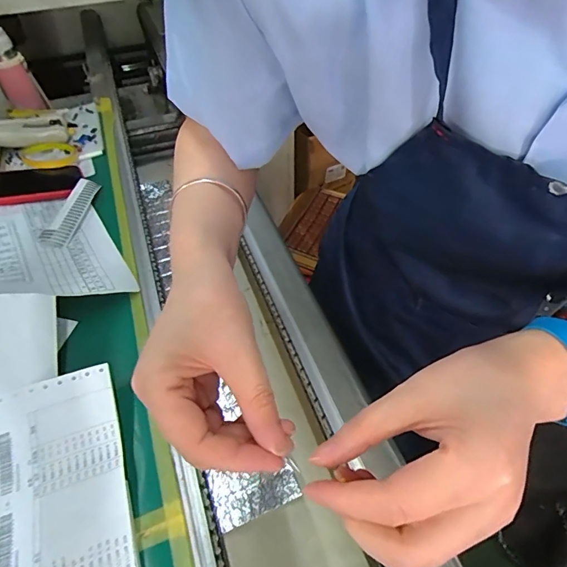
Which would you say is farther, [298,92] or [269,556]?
[269,556]

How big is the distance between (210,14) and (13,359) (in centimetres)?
38.8

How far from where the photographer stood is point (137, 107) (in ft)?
3.547

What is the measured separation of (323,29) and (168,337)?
16.9cm

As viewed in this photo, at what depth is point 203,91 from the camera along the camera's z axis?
28.0 centimetres

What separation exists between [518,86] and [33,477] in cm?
43.8

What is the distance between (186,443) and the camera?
18.5 cm

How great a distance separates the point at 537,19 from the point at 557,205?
0.079 meters

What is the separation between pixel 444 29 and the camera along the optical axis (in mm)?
179

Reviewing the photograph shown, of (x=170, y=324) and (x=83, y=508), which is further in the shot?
(x=83, y=508)

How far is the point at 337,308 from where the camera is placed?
529 mm

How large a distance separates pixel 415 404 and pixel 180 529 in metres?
0.243

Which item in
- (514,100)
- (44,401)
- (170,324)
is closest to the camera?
(514,100)

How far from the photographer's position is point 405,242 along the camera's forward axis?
332 mm

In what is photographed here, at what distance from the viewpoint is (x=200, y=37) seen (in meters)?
0.243

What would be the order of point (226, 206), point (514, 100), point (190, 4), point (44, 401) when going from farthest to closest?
point (44, 401) > point (226, 206) > point (190, 4) > point (514, 100)

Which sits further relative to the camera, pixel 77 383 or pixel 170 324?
pixel 77 383

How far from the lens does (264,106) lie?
0.270 meters

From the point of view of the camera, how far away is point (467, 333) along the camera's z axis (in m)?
0.378

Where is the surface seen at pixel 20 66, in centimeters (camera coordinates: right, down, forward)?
(-53.8, -44.6, 84.6)

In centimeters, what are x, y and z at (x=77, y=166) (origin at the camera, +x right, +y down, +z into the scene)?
(-34.1, -19.3, 68.3)

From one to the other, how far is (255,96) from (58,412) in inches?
12.87

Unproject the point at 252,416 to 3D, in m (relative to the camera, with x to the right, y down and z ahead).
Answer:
(-0.015, 0.063, 0.195)
